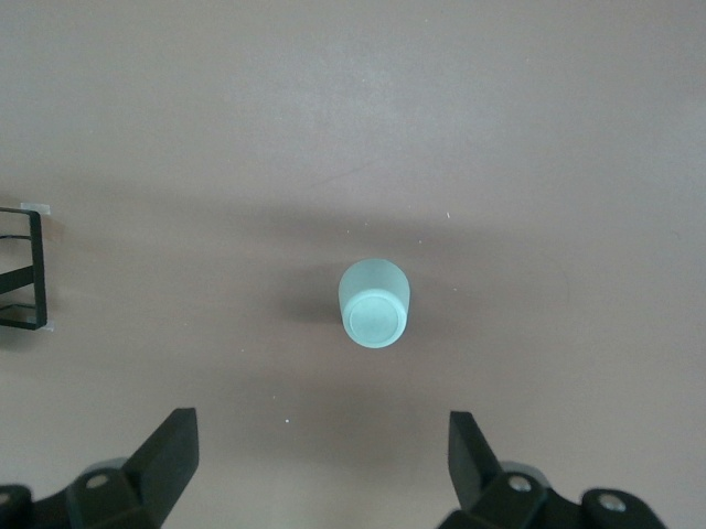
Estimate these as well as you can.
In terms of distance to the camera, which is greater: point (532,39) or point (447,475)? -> Point (447,475) is further.
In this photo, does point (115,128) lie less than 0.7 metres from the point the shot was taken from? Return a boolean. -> True
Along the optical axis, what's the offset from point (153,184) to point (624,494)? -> Depth difference is -0.339 metres.
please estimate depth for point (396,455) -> Looks like 0.508 metres.
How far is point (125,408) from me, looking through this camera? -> 0.504 metres, roughly.
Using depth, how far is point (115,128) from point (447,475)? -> Somewhere around 0.534 metres.
